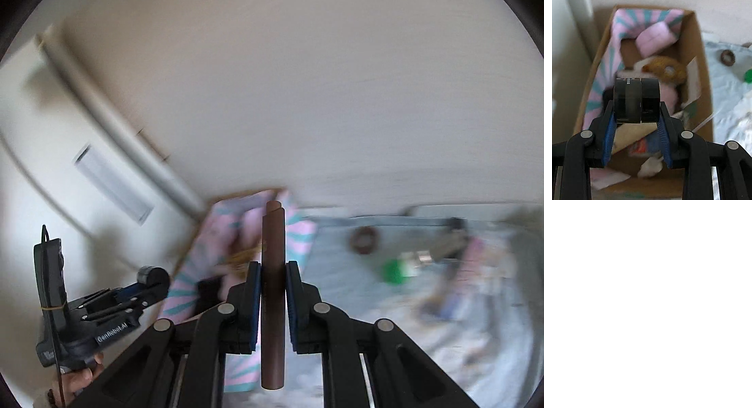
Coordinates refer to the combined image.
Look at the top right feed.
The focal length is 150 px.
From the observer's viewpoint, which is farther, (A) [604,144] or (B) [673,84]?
(B) [673,84]

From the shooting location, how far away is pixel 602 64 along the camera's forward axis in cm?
25.3

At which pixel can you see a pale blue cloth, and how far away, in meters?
[737,114], 0.351 meters

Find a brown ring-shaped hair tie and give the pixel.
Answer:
(727, 57)

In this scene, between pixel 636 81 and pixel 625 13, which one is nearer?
pixel 636 81

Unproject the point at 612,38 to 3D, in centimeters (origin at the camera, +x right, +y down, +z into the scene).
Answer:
(-7.7, -11.8, 27.5)

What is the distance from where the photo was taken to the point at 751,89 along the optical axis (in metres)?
0.373

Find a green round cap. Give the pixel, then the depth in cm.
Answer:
[751, 76], 34.4 cm

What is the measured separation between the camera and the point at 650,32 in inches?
12.83

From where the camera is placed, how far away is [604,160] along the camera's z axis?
2.91 inches

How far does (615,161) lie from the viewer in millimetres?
270

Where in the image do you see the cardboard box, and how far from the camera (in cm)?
(702, 74), 25.2 cm

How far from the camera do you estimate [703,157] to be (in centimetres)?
7.0

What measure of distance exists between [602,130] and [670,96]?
0.219 metres

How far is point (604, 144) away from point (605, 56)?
0.699 feet

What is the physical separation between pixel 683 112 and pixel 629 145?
118 mm

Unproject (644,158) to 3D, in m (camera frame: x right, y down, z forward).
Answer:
(-0.012, 0.112, 0.279)

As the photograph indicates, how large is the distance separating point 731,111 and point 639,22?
31.5 centimetres

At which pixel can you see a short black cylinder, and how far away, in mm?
[636,100], 112 mm

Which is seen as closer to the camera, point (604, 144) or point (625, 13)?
point (604, 144)

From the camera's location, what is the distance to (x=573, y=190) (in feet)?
0.159

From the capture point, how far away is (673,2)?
0.290m
